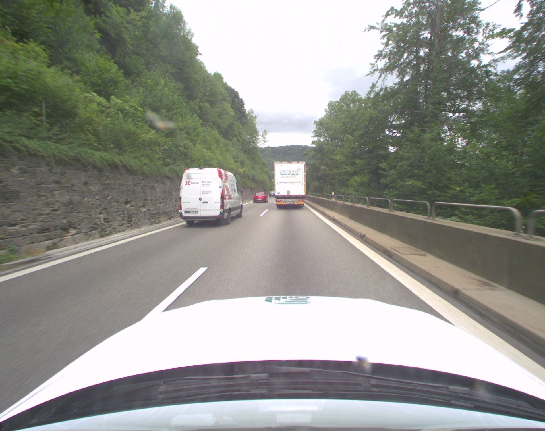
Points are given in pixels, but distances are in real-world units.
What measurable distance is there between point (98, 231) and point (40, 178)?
2337 mm

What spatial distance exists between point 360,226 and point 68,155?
33.3ft

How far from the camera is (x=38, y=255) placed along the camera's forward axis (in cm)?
707

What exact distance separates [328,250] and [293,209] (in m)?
16.4

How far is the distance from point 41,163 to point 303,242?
7701 millimetres

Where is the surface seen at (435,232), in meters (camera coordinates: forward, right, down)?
(5.66, 3.39, 0.34)

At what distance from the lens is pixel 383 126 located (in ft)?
71.1

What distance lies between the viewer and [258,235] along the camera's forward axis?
9.80 metres

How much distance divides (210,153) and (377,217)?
78.7 feet

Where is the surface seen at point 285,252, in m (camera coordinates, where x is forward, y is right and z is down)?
(7.12, 0.35, 0.89)

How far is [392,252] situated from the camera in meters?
6.22

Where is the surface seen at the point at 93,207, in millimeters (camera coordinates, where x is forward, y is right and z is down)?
(9536, -5896, -297)

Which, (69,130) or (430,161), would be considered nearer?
(69,130)

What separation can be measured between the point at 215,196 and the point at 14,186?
579 cm

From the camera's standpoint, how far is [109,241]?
911cm

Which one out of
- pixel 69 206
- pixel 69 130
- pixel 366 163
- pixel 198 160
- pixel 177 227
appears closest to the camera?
pixel 69 206

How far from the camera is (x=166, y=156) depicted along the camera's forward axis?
17437 mm

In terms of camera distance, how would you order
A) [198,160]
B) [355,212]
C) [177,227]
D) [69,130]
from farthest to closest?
[198,160], [355,212], [177,227], [69,130]

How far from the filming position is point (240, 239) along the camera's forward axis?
8.97 m

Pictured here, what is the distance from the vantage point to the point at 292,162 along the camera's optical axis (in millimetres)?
21927

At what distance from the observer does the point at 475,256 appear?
447 centimetres

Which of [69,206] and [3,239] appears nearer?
[3,239]
